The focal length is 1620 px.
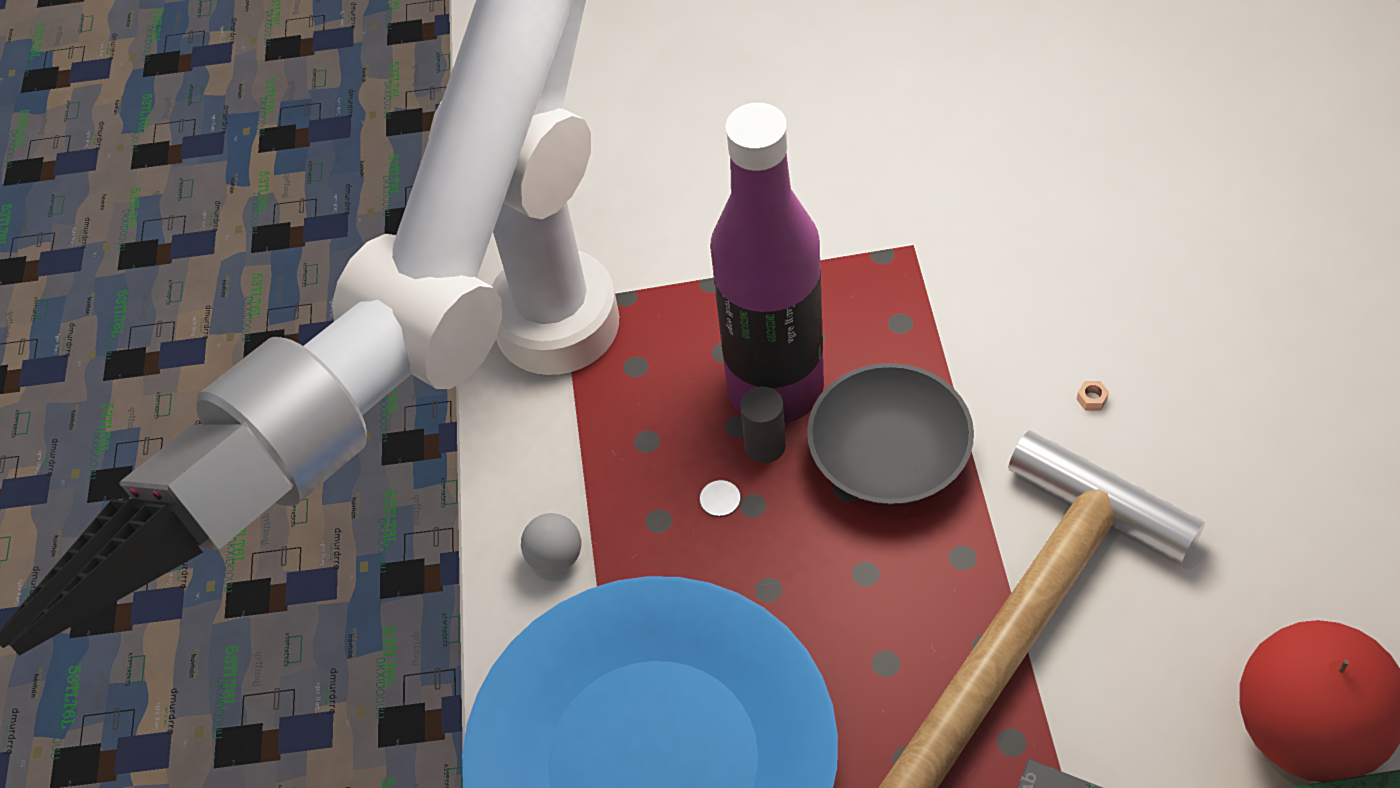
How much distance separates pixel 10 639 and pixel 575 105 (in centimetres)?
55.7

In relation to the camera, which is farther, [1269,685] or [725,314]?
[725,314]

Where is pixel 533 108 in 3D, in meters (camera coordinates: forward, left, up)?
(0.843, 0.087, 0.148)

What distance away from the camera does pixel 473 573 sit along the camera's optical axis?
3.101 feet

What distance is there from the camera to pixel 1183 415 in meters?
0.966

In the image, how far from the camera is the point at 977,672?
2.812ft

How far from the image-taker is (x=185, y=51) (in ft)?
8.154

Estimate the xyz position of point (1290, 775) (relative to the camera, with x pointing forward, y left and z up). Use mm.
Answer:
(841, -306, -198)

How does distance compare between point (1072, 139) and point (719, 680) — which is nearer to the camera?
point (719, 680)

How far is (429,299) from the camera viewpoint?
32.67 inches

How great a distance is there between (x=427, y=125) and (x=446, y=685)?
88.4 centimetres

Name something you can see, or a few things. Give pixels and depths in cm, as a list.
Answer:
- hammer (1039, 593): 87.9 cm
- coin (720, 498): 95.5 cm

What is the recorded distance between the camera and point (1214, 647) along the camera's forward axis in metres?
0.883

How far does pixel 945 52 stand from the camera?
1.146 metres

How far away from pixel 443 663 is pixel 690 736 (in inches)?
41.62

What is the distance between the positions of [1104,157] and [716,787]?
0.502 m

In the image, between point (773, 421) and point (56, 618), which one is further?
point (773, 421)

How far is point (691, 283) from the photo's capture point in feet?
3.438
